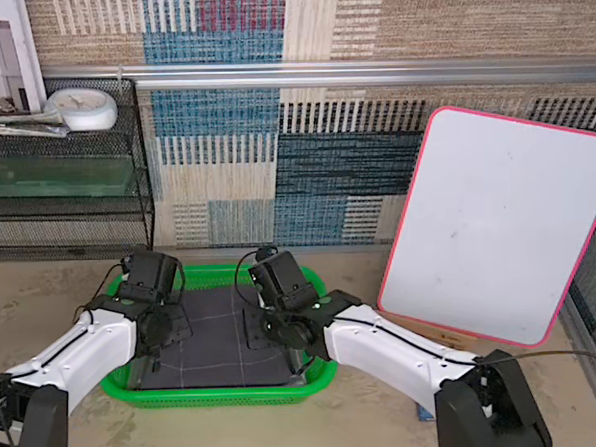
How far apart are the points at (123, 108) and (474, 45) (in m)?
0.551
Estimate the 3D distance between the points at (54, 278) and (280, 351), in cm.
47.7
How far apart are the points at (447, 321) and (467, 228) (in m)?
0.161
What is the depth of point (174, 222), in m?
1.208
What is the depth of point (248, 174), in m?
1.140
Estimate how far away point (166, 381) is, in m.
0.961
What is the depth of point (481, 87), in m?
1.006
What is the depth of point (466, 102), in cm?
102.9
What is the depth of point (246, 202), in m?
1.183
